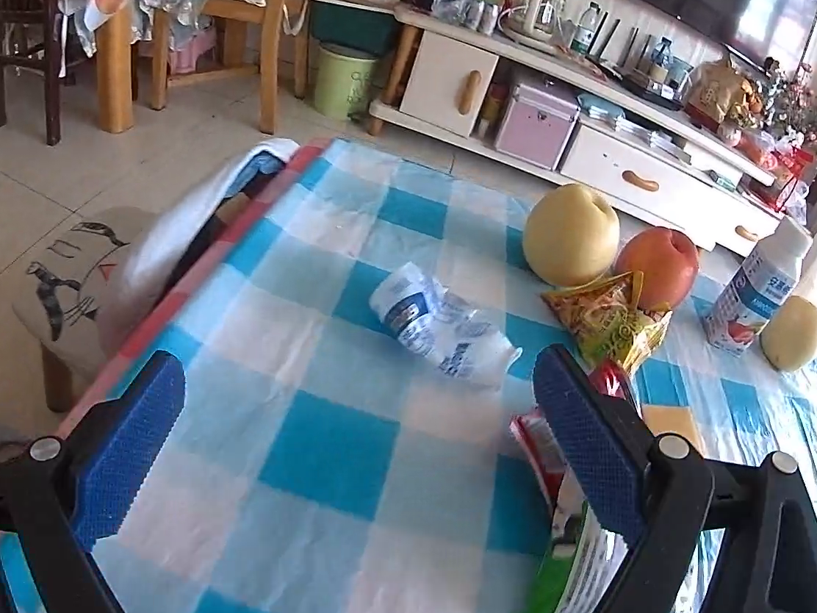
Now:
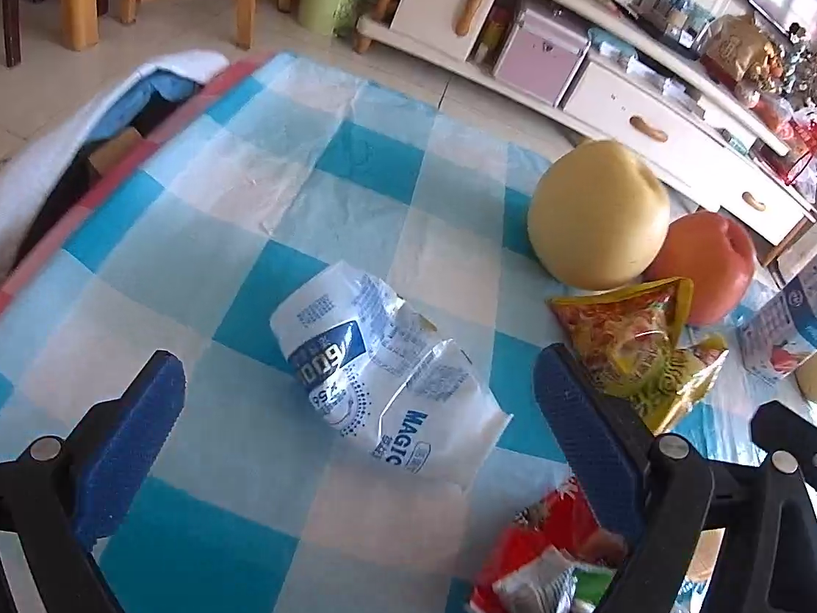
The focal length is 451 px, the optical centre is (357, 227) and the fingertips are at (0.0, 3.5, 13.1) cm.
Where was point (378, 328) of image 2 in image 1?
[434, 300]
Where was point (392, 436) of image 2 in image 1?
[450, 357]
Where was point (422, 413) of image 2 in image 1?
[466, 343]
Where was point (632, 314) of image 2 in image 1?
[599, 296]
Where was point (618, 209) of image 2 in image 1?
[580, 226]
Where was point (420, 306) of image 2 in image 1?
[457, 294]
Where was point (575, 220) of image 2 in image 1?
[552, 237]
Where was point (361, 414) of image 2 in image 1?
[431, 344]
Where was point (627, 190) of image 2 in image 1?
[586, 214]
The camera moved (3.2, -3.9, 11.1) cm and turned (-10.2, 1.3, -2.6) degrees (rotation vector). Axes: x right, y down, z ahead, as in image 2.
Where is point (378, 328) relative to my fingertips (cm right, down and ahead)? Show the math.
In image 1: (434, 300)
Lens distortion: small
Without the rotation = (434, 300) rotated by (10.2, -1.3, 2.6) degrees = (421, 222)
Disparity in y = 222 − 328 = -106 px
Pixels from centre = 222 − 227 = -5 px
Depth = (focal length × move down − pixels from centre × move ahead) ÷ disparity = (451 × (-3.9) − (-5) × 11.1) ÷ (-106) = (-1758.9 − (-55.5)) ÷ (-106) = -1703.4 ÷ (-106) = 16.1 cm
Right of the camera = (x − centre x) × depth ÷ focal length = (378 − 357) × 16.1 ÷ 451 = 0.7 cm
Down from the camera = (y − centre y) × depth ÷ focal length = (328 − 227) × 16.1 ÷ 451 = 3.6 cm
From the fingertips = (right, down, depth) − fingertips = (0.7, 3.6, 16.1) − (0.0, 3.5, 13.1) = (0.7, 0.1, 3.0) cm
Between the fingers? no
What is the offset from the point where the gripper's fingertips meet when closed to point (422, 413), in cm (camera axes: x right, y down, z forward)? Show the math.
In image 1: (466, 343)
Lens distortion: small
Without the rotation = (466, 343) rotated by (10.2, -1.3, 2.6) degrees = (449, 264)
Disparity in y = 264 − 413 = -149 px
Pixels from centre = 264 − 227 = 37 px
Depth = (focal length × move down − pixels from centre × move ahead) ÷ disparity = (451 × (-3.9) − 37 × 11.1) ÷ (-149) = (-1758.9 − 410.7) ÷ (-149) = -2169.6 ÷ (-149) = 14.6 cm
Right of the camera ≈ 2.2 cm
Down from the camera ≈ 6.4 cm
From the fingertips = (right, down, depth) − fingertips = (2.2, 6.4, 14.6) − (0.0, 3.5, 13.1) = (2.2, 2.9, 1.5) cm
Between the fingers? no
